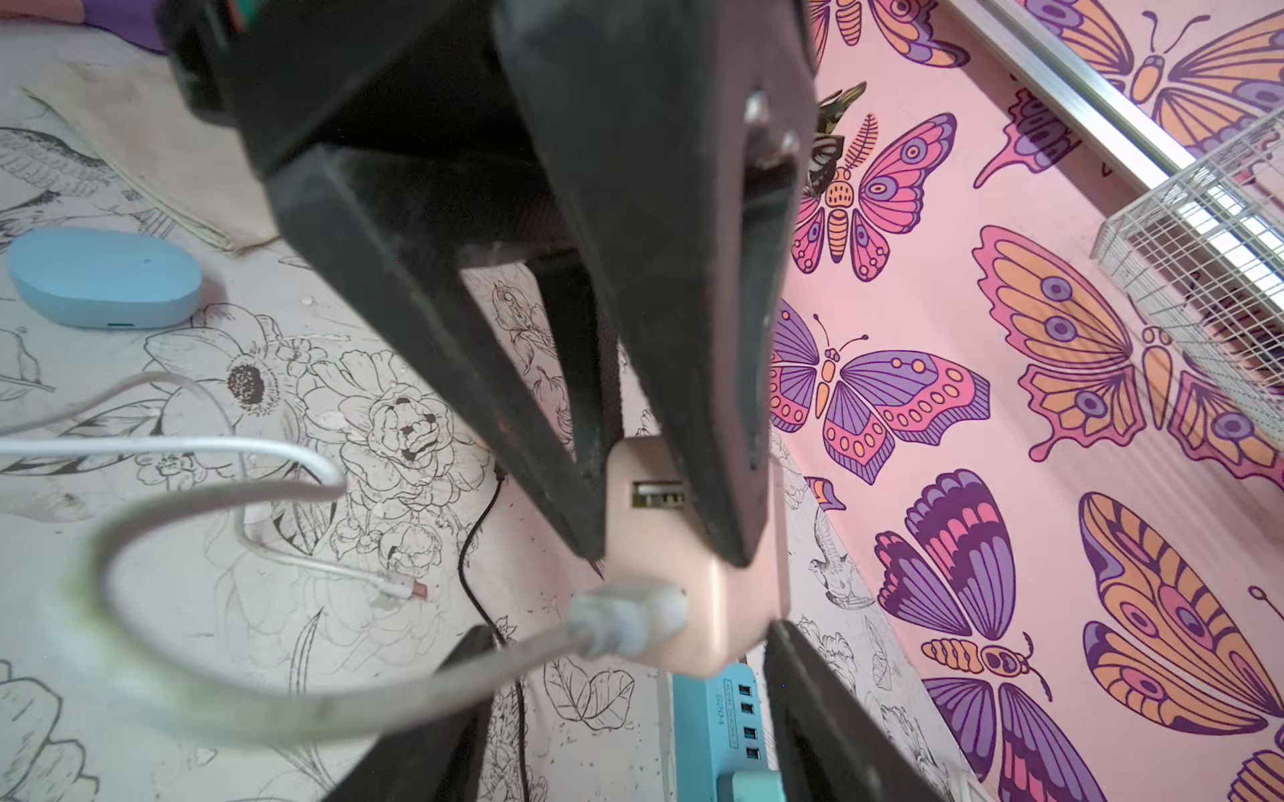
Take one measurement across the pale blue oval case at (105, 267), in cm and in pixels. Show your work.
Real size: about 4.3 cm
Edges: (100, 328), (109, 231)
Size in pixels = sqrt((109 - 100)^2 + (328 - 231)^2) = 97 px
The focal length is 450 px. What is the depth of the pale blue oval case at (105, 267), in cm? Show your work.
Distance = focal length * real size / size in pixels = 450 * 4.3 / 97 = 19.9 cm
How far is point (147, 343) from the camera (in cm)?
21.9
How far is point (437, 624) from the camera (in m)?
0.234
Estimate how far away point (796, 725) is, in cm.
7.2
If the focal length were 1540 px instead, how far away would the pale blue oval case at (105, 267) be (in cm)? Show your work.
Distance = focal length * real size / size in pixels = 1540 * 4.3 / 97 = 68.3 cm
